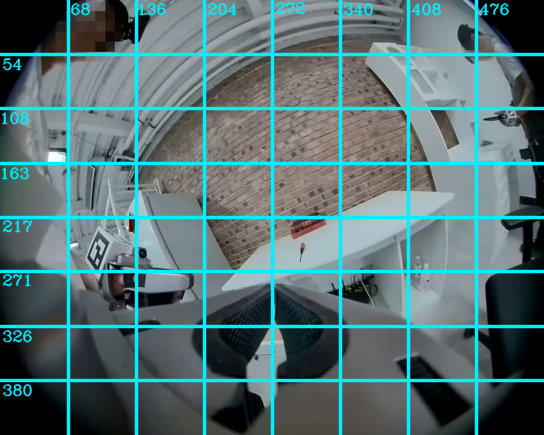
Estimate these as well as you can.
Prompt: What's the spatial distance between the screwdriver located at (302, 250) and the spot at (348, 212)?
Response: approximately 52.3 cm

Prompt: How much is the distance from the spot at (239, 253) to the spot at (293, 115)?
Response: approximately 137.6 cm

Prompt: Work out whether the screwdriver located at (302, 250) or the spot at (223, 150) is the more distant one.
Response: the spot at (223, 150)

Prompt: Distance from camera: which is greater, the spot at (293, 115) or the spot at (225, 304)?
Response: the spot at (293, 115)

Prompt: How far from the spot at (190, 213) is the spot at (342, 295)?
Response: approximately 158.3 cm

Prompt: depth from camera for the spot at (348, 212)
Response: approximately 86.7 cm

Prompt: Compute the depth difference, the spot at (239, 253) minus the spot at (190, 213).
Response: approximately 20.9 cm

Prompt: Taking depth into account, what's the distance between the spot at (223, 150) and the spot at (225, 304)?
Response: approximately 133.4 cm

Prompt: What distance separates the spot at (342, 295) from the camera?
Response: approximately 100.2 cm

